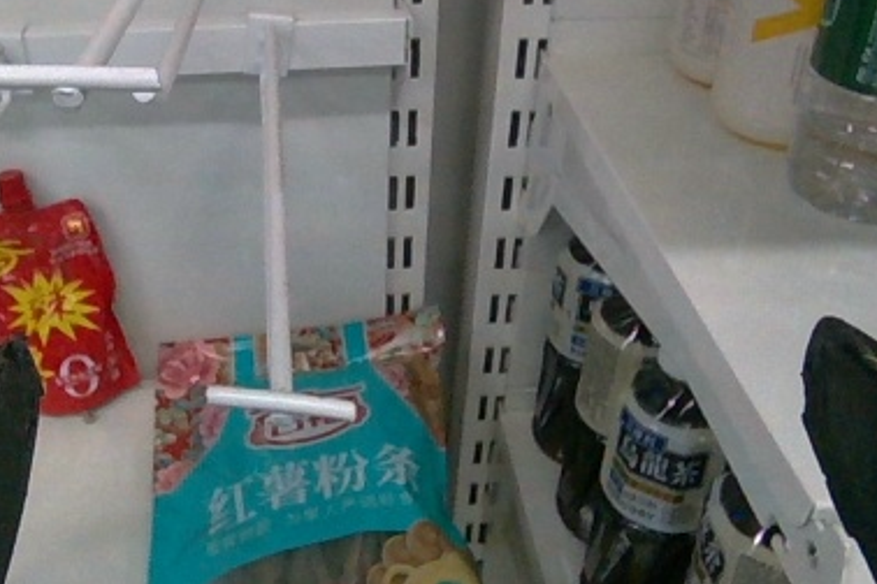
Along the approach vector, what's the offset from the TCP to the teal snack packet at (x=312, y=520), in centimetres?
26.4
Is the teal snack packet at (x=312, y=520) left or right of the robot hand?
left
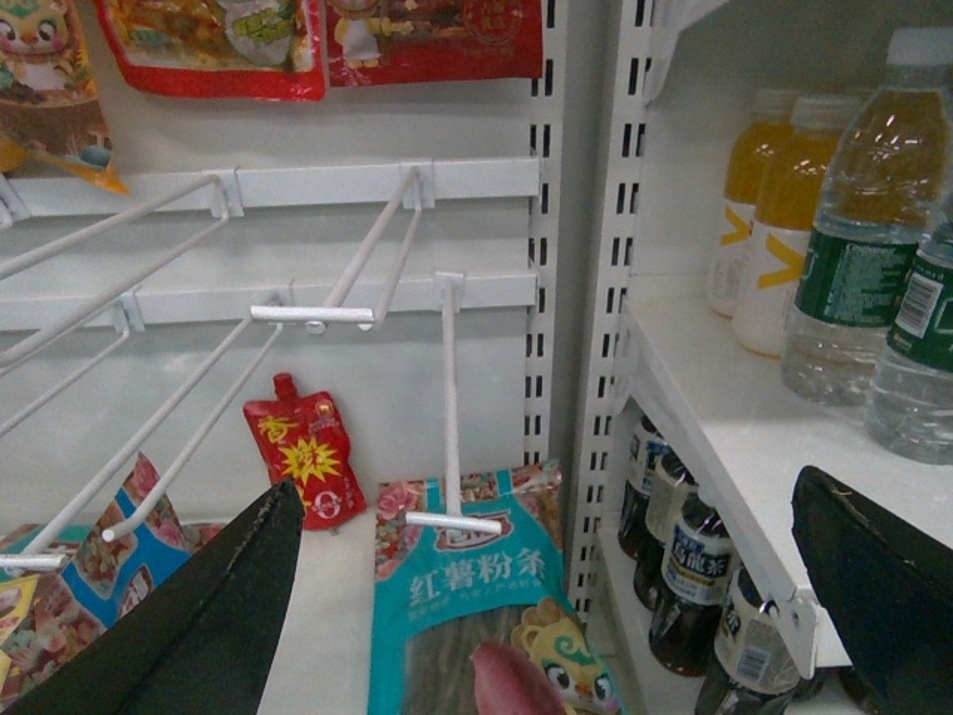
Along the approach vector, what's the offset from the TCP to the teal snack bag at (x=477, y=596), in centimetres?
26.4
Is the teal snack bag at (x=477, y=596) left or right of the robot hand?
left
